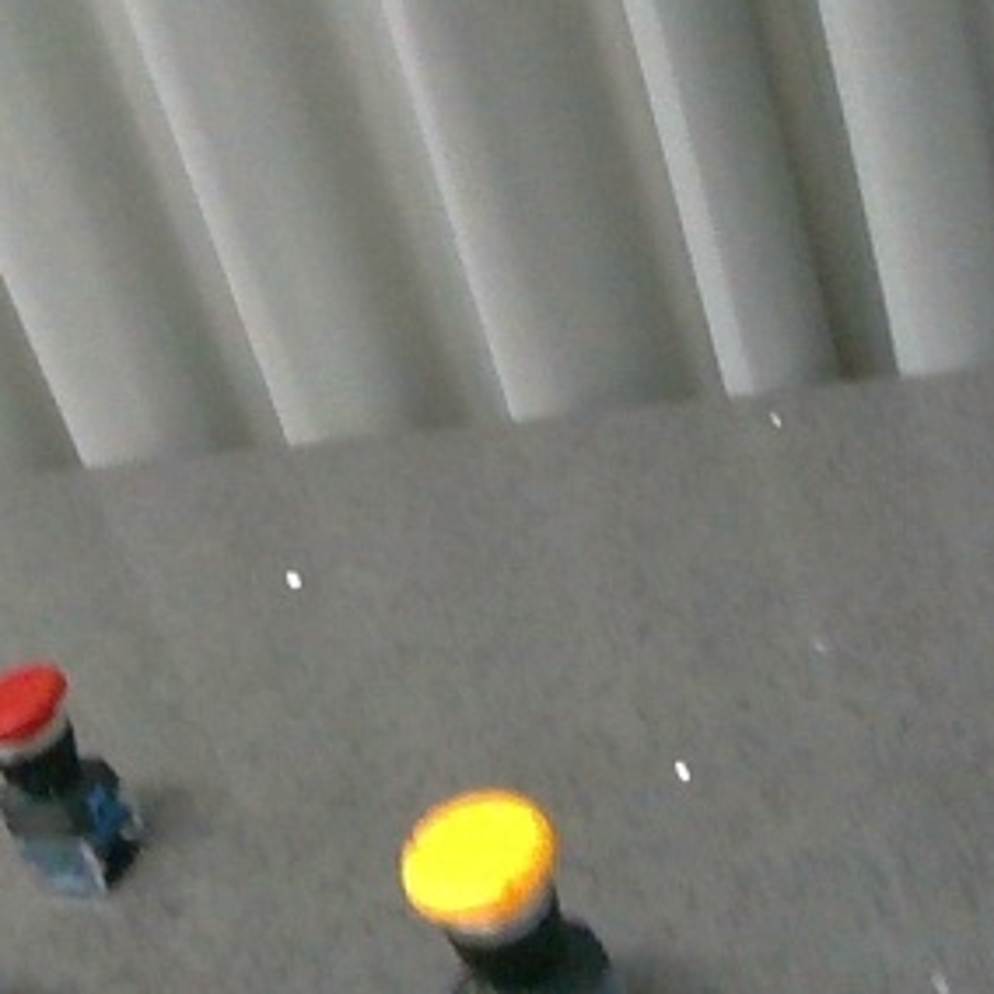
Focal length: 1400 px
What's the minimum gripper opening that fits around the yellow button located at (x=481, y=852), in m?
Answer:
0.036m
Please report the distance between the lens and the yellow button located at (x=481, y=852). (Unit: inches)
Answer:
13.0in
